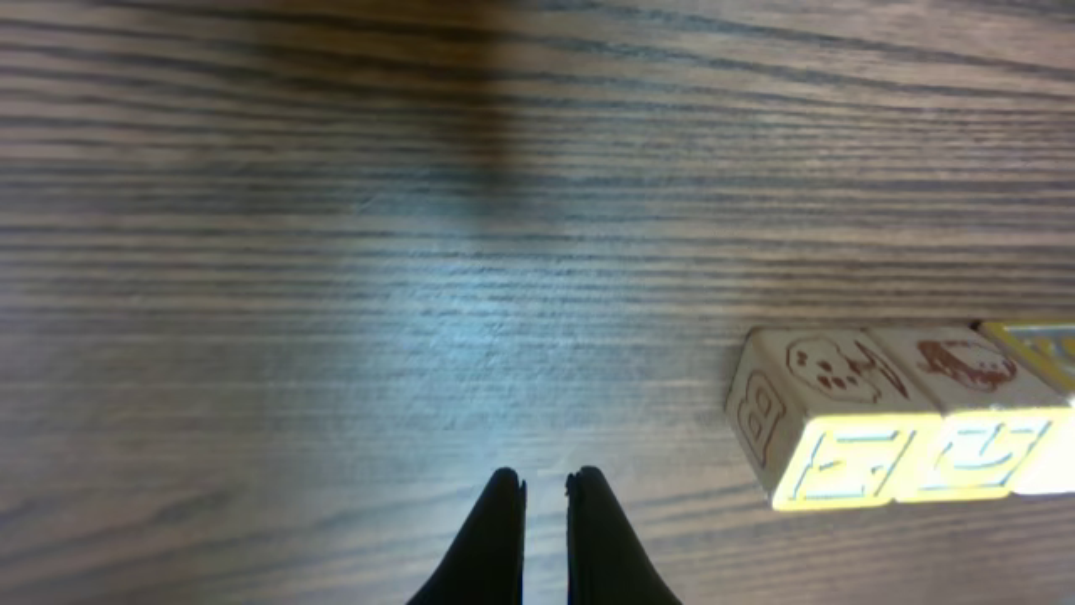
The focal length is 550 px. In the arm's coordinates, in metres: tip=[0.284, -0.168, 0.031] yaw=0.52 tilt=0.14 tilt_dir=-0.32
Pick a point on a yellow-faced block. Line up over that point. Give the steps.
Yellow-faced block: pixel (833, 420)
Going straight down, the gripper lands at: (519, 352)
Offset right in the picture ≈ 0.062 m
Offset up in the picture ≈ 0.001 m
Picture right, in the arm's axes = (cos(yaw), sin(yaw)) = (cos(0.52), sin(0.52)) = (0.868, 0.497)
Picture up, in the arm's axes = (-sin(yaw), cos(yaw)) = (-0.497, 0.868)
Move = offset right × picture right + offset up × picture up = 0.062 × (0.868, 0.497) + 0.001 × (-0.497, 0.868) = (0.053, 0.032) m
Goal = tip + move = (0.284, -0.168) + (0.053, 0.032) = (0.337, -0.136) m
Length of the move = √(0.053² + 0.032²) = 0.062 m
Lined up before the move (within 0.02 m)? 0.062 ≥ 0.02, so no
